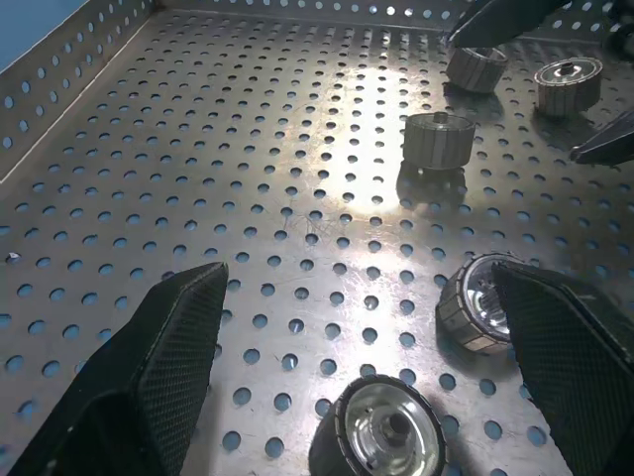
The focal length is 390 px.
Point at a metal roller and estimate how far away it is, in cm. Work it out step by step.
Position in the image: (439, 138)
Endpoints: (404, 137), (472, 143)
Span in pixels = sqrt((472 - 404)**2 + (143 - 137)**2) = 68 px
Real span ~ 3.5 cm
Depth = focal length * real span / span in pixels = 390 * 3.5 / 68 = 20.1 cm
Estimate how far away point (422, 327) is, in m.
0.160
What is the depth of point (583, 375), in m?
0.067
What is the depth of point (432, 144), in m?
0.198
